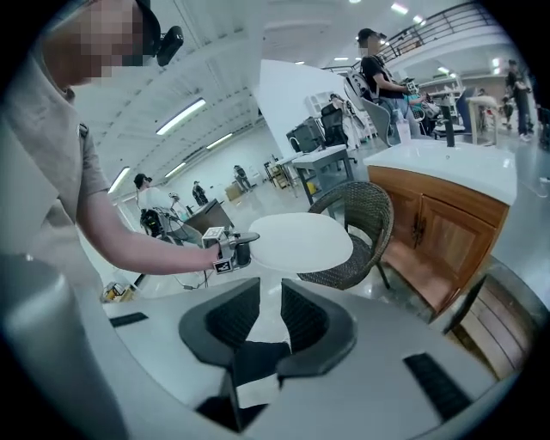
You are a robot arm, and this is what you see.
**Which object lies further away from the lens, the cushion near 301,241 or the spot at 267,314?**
spot at 267,314

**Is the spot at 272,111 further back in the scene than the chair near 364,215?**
yes

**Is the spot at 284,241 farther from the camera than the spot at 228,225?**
no

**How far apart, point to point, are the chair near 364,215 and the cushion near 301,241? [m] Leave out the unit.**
0.415

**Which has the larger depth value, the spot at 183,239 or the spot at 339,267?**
spot at 183,239

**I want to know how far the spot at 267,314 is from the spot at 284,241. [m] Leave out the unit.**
0.840

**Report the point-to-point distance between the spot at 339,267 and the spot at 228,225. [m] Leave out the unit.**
2.429

